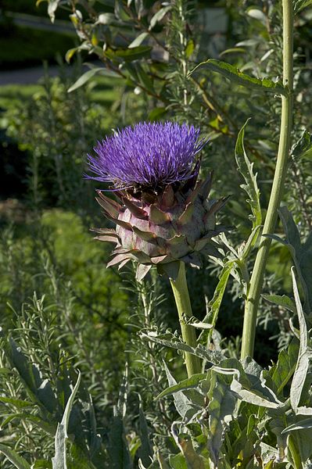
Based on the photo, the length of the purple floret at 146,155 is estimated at 0.082 meters.
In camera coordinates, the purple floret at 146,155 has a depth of 0.776 meters.
